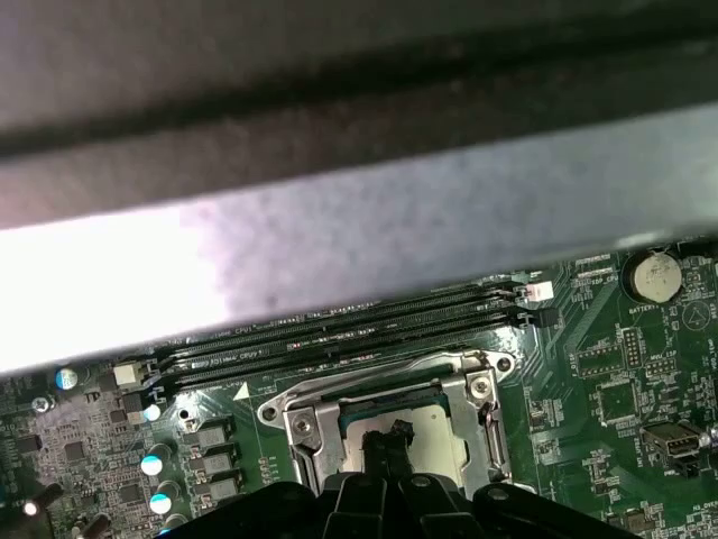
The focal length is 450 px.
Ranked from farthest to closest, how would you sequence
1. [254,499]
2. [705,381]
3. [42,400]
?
[705,381]
[42,400]
[254,499]

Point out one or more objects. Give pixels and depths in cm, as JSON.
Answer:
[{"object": "cpu", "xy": [422, 444], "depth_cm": 17.2}]

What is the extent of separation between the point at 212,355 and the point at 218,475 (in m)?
0.05

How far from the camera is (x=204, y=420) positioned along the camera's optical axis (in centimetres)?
17.3

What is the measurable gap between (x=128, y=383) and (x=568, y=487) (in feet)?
0.59

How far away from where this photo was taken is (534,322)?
0.538 ft

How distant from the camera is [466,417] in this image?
0.17 metres

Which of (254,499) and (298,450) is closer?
(254,499)

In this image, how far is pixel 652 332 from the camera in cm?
18.4

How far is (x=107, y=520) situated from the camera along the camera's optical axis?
0.17 metres

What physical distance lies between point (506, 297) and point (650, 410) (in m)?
0.08

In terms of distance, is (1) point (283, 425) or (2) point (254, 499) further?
(1) point (283, 425)

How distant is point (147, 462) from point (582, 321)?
179 mm

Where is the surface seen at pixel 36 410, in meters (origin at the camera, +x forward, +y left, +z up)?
(0.169, 0.123, -0.052)

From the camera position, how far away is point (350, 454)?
0.17m

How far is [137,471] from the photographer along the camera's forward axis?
173mm

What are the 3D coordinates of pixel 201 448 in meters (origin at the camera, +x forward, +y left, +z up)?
(0.173, 0.061, -0.067)

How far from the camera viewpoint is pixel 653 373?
18.5 cm
